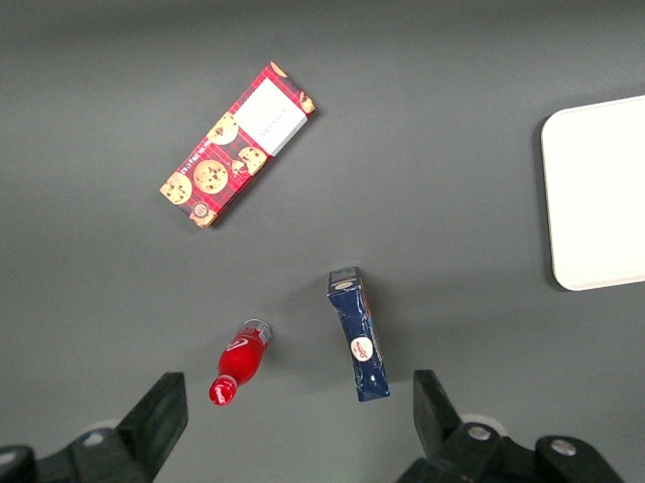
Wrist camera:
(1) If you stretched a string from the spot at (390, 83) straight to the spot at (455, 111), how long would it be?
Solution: Approx. 0.099 m
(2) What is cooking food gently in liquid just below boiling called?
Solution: Simmering
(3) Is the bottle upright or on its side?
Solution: The bottle is lying on its side.
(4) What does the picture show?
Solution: A red box with cookies pictured on it, a small red bottle, a dark blue box and part of a pale flat object lie on a grey surface, with black gripper fingers at the bottom edge.
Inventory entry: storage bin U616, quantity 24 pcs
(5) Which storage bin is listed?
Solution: The storage bin listed is U616.
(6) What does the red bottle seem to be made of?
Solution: Plastic
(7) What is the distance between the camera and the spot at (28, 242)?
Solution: Approx. 0.590 m
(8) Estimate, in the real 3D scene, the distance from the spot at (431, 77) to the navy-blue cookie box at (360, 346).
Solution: Approx. 0.377 m
